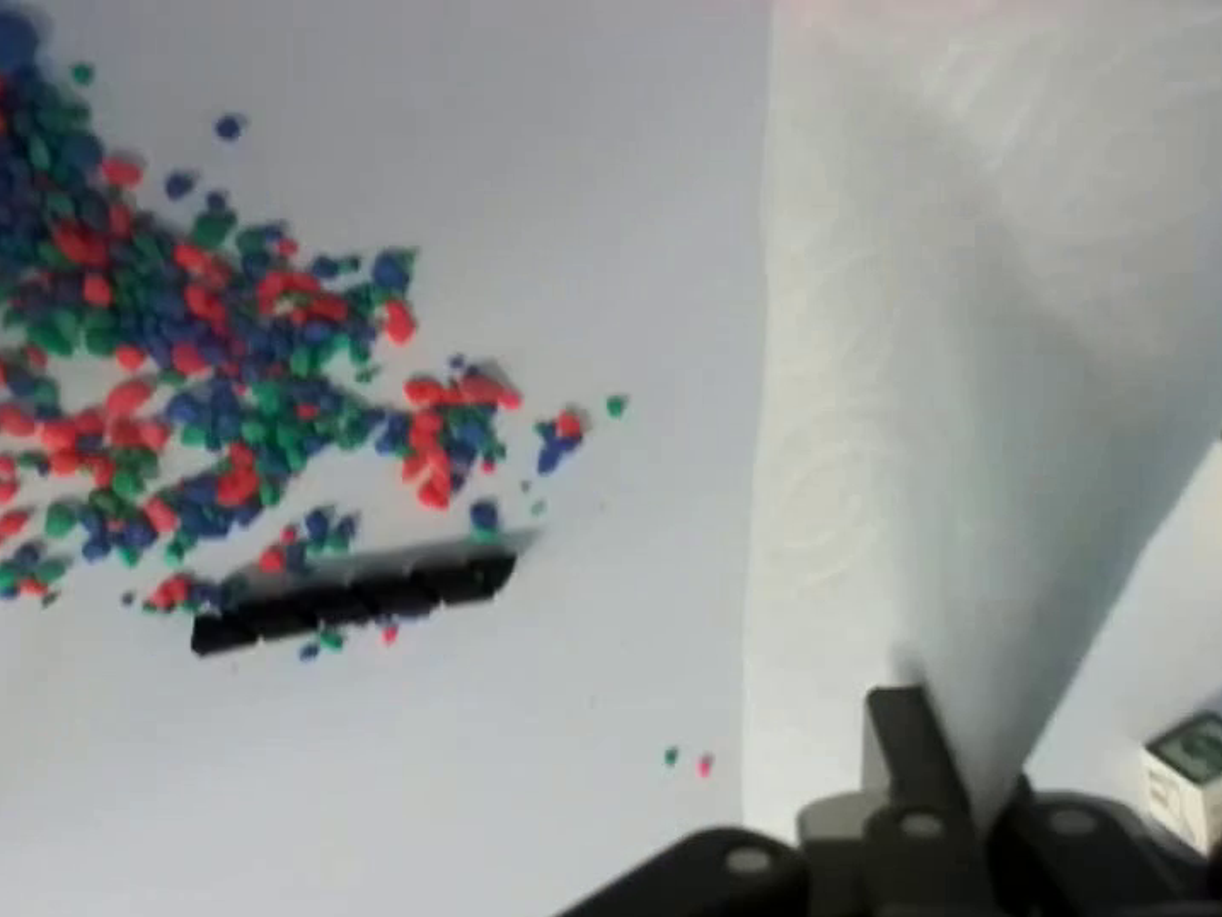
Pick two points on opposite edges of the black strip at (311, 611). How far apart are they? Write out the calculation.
Actual size ≈ 7.8 cm
Edges: (193, 639), (513, 566)
Size in the image = √((513 - 193)² + (639 - 566)²) = 328 px
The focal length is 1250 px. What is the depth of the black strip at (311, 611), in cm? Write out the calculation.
Distance = focal length × actual size / size in the image = 1250 × 7.8 / 328 = 29.7 cm
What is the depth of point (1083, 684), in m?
0.415
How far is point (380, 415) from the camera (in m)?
0.296
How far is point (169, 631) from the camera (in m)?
0.297
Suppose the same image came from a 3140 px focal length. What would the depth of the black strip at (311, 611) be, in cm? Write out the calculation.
Distance = focal length × actual size / size in the image = 3140 × 7.8 / 328 = 74.7 cm
